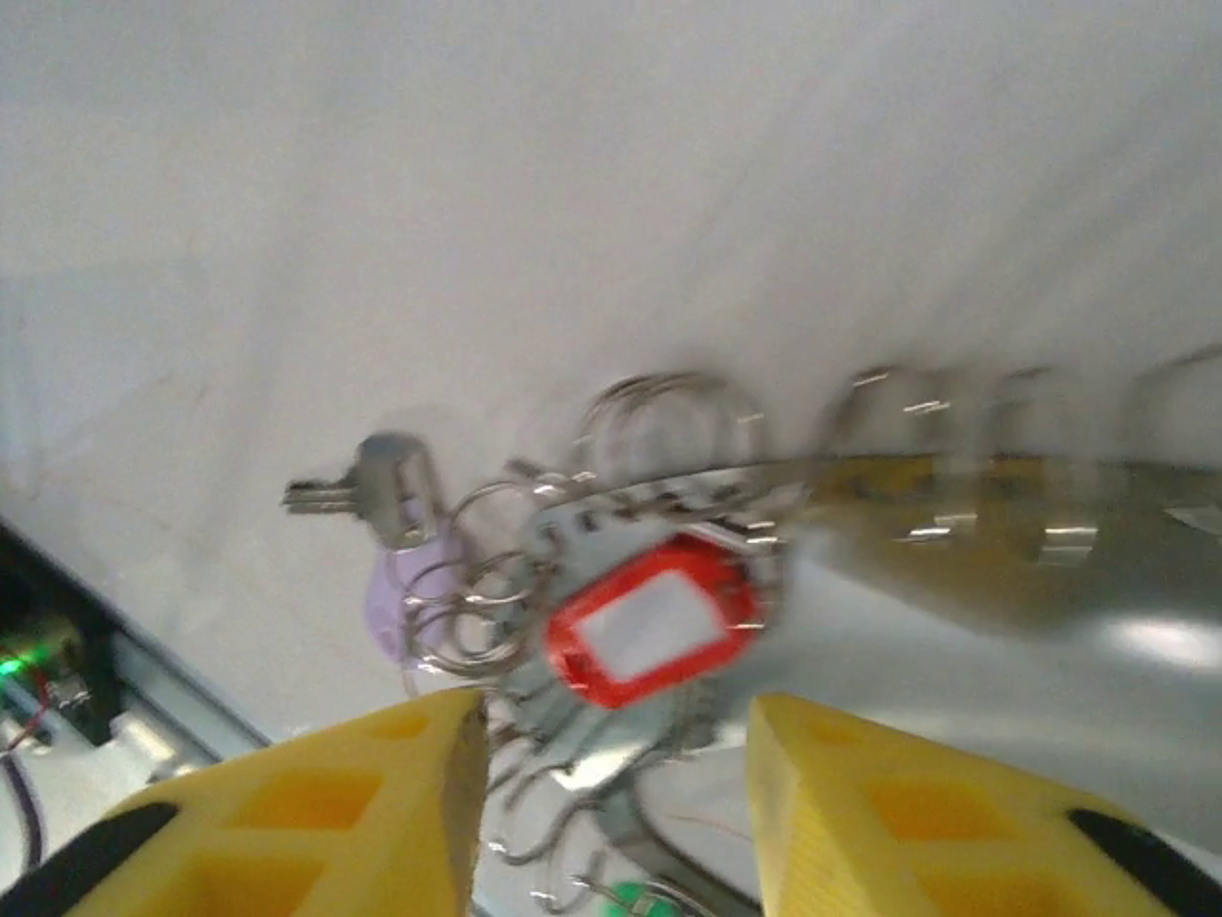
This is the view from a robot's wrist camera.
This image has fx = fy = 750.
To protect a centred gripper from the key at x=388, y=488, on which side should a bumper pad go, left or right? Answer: left
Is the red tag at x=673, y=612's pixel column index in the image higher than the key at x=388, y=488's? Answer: yes
